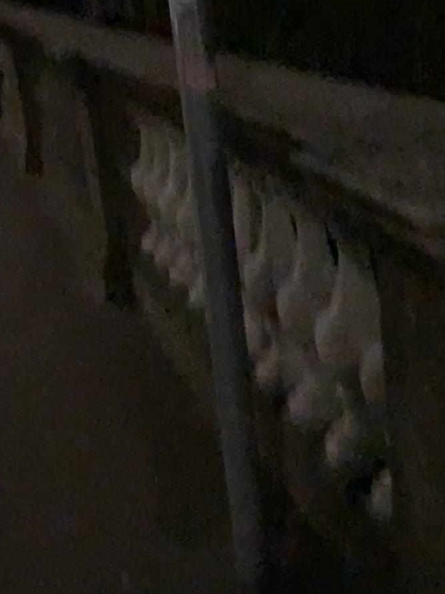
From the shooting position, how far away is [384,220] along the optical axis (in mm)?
1596

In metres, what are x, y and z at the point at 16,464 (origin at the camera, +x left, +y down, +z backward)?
(0.59, 0.48, -3.06)

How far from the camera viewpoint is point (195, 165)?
2.02 meters

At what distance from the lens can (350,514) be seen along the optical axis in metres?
2.32

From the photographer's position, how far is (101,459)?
3.03 metres

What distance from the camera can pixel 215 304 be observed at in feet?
6.97

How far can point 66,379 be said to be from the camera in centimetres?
361

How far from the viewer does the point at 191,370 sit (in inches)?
143

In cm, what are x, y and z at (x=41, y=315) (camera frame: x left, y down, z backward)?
(73, 7, -429)

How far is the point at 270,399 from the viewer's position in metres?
2.85

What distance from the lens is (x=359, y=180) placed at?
142 cm
